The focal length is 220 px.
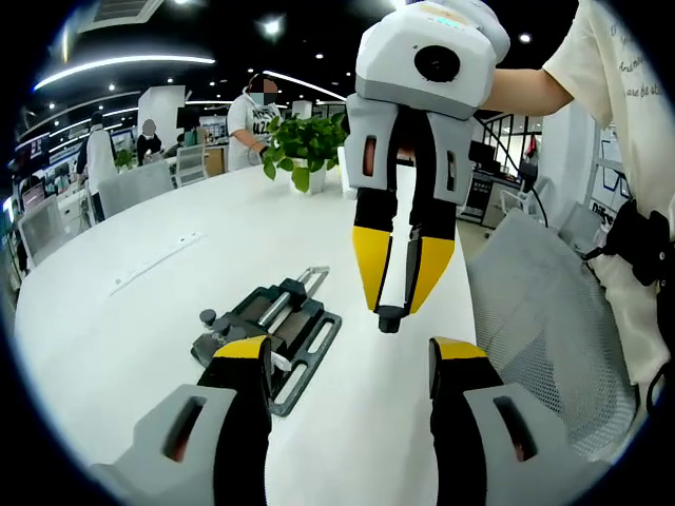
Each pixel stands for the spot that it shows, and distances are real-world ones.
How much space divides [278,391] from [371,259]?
168 mm

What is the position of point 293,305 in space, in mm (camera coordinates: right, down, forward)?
(-62, 72, 259)

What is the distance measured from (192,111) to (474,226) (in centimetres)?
463.0

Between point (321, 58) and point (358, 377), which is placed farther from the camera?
point (321, 58)

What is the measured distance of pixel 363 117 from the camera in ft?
0.388

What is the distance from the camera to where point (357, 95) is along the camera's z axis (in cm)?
11.6

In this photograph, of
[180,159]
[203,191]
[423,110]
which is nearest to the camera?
[423,110]

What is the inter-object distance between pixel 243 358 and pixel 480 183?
2825mm

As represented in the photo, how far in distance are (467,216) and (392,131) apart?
111.74 inches

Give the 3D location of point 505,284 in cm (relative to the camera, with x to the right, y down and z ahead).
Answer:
(25.0, 5.9, 27.7)

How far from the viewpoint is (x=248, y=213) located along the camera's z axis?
0.585 m

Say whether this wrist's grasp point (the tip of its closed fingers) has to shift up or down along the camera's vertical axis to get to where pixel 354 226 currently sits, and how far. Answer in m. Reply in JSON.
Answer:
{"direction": "up", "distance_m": 0.069}

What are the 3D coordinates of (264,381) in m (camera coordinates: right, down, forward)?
(-0.034, 0.057, 0.077)

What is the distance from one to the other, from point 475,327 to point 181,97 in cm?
615.4

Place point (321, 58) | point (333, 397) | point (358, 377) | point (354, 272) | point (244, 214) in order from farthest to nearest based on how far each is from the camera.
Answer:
1. point (321, 58)
2. point (244, 214)
3. point (354, 272)
4. point (358, 377)
5. point (333, 397)

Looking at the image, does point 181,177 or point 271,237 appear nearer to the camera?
point 271,237

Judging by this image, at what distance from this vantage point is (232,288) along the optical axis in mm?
309

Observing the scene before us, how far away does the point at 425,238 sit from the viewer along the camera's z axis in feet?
0.385

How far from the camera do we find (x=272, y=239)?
17.89 inches

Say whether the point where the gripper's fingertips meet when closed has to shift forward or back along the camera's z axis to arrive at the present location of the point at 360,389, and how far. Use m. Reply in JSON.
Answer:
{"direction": "forward", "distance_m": 0.074}

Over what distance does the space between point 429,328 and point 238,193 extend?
770mm

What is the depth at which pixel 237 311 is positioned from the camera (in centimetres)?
26.2

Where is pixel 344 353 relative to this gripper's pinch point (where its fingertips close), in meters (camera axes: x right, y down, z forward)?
(-0.004, 0.063, 0.115)

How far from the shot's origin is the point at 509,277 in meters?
0.274

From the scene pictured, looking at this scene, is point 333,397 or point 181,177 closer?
point 333,397

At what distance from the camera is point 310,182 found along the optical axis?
0.718 metres

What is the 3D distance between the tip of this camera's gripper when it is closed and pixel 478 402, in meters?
0.078
